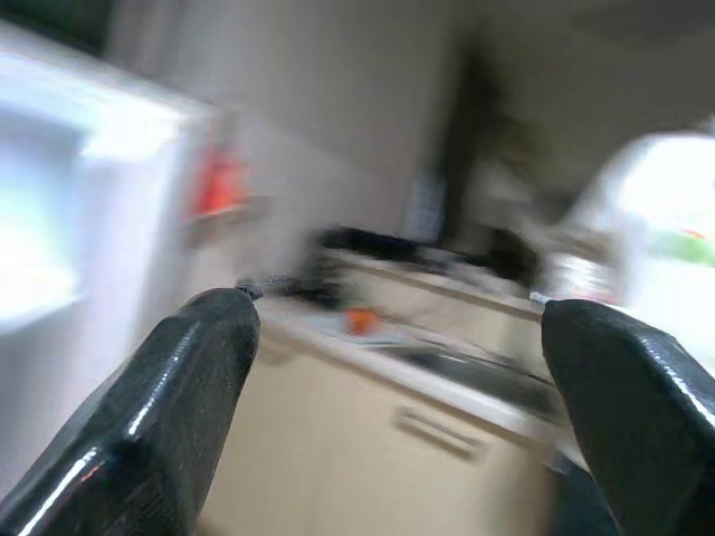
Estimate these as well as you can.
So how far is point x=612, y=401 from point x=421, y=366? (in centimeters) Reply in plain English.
distance from point x=612, y=401 to point x=421, y=366 is roughly 95.0 centimeters
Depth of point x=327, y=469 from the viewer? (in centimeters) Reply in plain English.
Looking through the camera, point x=327, y=469 is about 101.8 centimeters away.
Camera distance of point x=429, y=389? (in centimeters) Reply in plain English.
From the lens, point x=429, y=389 is about 93.6 centimeters away.
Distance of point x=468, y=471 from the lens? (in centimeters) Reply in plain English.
From where the picture was taken, point x=468, y=471 is about 89.6 centimeters away.
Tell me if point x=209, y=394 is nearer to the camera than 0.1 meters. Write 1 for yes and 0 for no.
1
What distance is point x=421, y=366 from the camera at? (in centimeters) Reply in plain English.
Looking through the camera, point x=421, y=366 is about 99.9 centimeters away.
